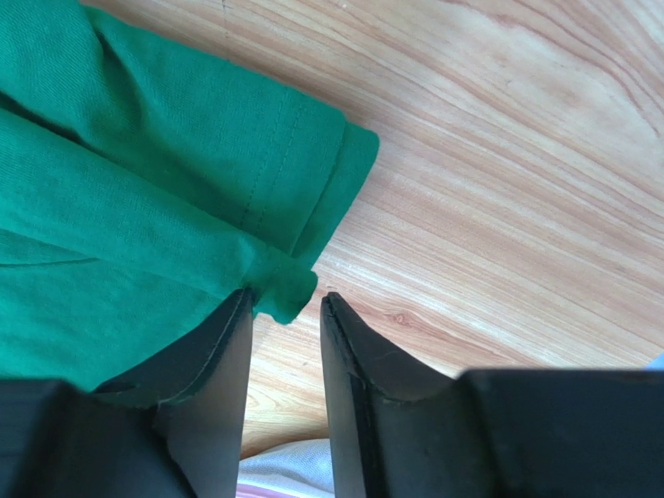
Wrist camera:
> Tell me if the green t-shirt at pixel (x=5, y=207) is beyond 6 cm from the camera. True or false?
True.
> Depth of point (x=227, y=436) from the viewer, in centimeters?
About 9.1 cm.
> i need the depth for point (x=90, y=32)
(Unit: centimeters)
About 12.1 cm.
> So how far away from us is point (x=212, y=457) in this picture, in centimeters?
About 7.5 cm.
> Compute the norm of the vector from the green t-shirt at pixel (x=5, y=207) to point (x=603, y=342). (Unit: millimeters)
About 275 mm.
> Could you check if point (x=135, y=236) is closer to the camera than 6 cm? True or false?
False.
